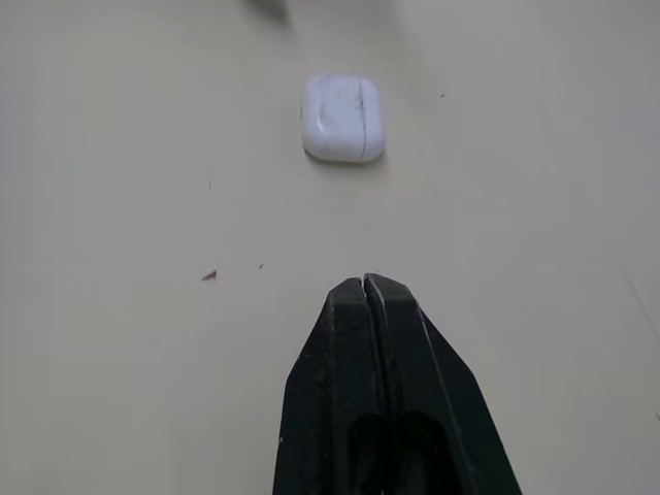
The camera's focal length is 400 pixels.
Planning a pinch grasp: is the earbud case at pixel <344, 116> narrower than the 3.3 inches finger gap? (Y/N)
Y
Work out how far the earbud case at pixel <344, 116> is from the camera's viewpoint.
0.210 meters
